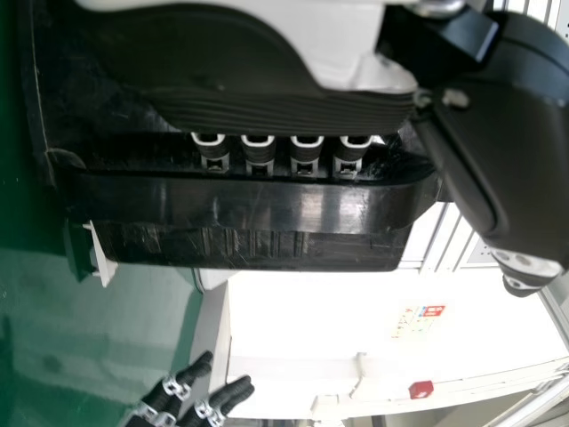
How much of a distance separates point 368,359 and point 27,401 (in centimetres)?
125.7

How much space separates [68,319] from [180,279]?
37.5cm

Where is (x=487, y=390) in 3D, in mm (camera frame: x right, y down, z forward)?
(887, 832, 1252)

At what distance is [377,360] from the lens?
1.23 metres

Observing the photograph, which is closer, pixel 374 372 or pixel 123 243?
pixel 123 243

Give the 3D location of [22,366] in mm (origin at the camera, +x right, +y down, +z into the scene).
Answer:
(-181, 109, 173)

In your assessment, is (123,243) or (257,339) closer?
(123,243)

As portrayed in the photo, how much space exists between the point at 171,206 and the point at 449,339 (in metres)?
1.29

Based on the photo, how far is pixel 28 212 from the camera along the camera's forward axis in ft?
0.61

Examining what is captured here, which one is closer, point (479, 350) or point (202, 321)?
point (202, 321)

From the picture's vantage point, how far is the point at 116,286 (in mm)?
334

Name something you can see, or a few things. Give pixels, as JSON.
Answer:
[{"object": "black bin", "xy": [268, 203]}]

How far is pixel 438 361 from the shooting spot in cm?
121.3

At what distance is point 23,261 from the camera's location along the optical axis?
0.18m

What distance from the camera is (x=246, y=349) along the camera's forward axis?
1.23 metres

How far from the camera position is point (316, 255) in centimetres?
26.5

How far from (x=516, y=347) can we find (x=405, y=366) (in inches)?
20.65

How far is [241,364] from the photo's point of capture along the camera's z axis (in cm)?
123.5
